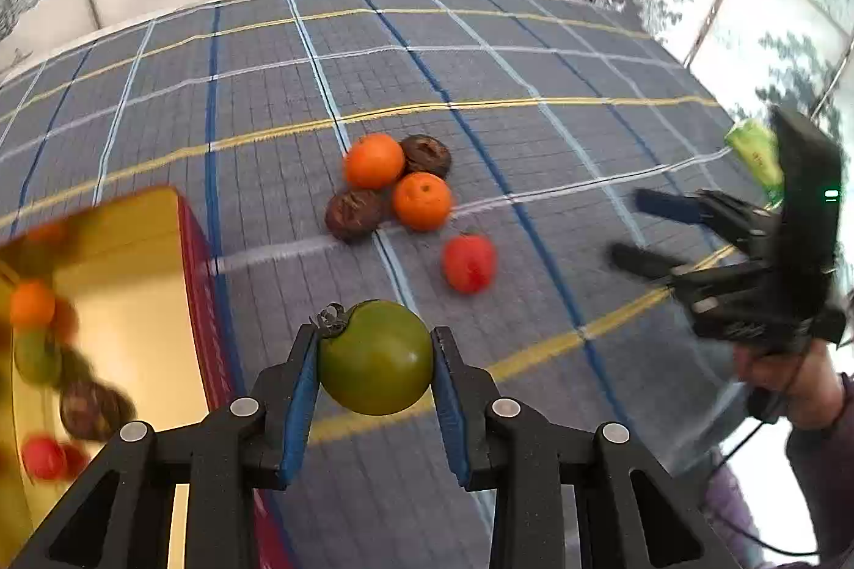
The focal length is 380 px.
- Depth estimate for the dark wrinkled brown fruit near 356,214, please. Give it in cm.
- 21.9 centimeters
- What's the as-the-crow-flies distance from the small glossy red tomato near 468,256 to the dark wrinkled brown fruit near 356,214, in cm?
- 6.9 centimeters
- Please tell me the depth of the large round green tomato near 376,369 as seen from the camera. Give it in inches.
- 3.8 inches
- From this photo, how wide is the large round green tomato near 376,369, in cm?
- 3.5 centimeters
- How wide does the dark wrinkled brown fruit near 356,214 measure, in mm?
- 35 millimeters
